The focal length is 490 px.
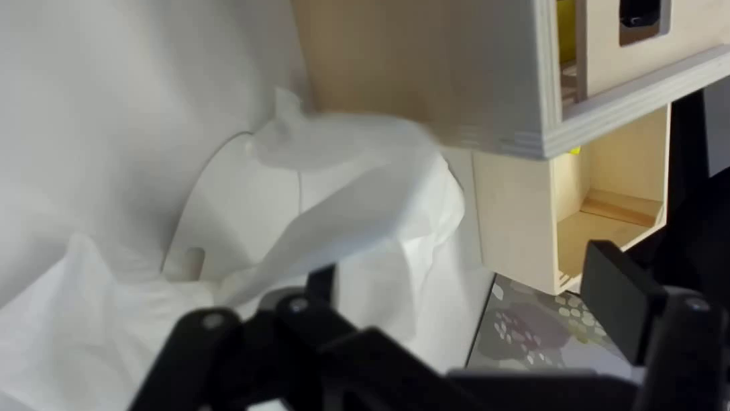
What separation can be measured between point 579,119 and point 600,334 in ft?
0.647

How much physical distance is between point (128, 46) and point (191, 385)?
163 mm

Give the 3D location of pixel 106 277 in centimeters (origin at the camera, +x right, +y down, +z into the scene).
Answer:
(-11.0, 3.0, 20.9)

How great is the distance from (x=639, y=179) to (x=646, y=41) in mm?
218

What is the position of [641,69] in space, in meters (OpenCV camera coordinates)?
(0.106, -0.052, 0.188)

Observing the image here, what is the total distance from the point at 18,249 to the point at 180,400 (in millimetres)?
154

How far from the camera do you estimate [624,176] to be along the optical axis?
15.03 inches

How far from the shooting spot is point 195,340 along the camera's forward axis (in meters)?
0.099

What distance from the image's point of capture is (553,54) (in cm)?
14.0

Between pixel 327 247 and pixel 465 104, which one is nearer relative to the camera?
pixel 327 247

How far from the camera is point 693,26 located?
20.3 cm

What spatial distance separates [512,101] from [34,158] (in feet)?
0.585

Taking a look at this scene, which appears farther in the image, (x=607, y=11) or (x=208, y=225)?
(x=208, y=225)

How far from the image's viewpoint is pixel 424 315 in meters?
0.335

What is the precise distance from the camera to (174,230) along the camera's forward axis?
226mm

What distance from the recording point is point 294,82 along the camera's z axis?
0.245 metres

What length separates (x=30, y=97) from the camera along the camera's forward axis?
187mm

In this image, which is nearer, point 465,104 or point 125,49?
point 465,104

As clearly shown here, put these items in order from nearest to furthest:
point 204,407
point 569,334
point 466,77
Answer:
point 204,407, point 466,77, point 569,334

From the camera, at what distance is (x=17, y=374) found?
0.197m

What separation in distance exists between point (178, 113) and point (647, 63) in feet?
0.633

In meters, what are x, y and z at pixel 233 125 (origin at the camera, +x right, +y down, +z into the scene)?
(-0.062, -0.037, 0.232)

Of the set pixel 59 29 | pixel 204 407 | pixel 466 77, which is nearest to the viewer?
pixel 204 407
